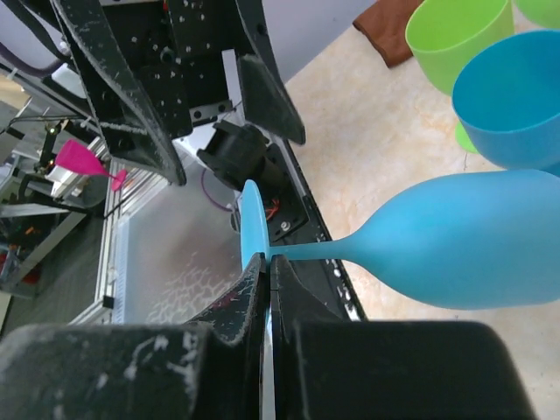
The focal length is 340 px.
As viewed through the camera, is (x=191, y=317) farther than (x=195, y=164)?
No

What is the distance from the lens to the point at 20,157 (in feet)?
8.02

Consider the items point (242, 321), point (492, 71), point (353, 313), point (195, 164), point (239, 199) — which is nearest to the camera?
point (242, 321)

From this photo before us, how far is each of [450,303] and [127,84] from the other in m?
0.19

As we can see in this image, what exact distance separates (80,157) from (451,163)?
93.7 centimetres

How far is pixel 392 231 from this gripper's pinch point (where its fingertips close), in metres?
0.06

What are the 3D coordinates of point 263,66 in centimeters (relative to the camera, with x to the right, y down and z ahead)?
(-1.0, -9.0, 21.1)

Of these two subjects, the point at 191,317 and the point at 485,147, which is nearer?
the point at 485,147

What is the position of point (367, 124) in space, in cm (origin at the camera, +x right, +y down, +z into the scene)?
(13.3, -13.5, 52.3)

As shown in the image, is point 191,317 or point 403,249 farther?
point 191,317

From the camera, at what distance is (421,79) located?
495 mm

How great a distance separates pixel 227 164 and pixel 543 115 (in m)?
0.34

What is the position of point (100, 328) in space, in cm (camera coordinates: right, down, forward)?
(-1.8, 1.2, 3.4)

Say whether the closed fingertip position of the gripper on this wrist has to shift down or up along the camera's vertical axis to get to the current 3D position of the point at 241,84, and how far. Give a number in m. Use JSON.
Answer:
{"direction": "up", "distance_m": 0.110}

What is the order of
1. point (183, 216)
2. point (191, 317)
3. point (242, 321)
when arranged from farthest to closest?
point (183, 216)
point (191, 317)
point (242, 321)

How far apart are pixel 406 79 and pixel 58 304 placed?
10.663 feet

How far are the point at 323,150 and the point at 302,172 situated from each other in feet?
0.16

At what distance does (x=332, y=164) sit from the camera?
53.4cm

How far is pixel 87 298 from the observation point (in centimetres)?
254.2

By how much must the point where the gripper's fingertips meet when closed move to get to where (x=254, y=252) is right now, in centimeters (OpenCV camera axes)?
(-0.9, -0.1, 1.6)

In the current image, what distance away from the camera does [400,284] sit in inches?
6.50

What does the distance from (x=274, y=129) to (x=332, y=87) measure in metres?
0.43

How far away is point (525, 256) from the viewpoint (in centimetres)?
15.0

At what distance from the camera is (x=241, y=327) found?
72 millimetres

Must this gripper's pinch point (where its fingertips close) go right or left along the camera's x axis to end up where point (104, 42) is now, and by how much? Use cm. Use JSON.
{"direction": "left", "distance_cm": 8.7}

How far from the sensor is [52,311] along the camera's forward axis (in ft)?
9.38

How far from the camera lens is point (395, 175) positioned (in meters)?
0.45
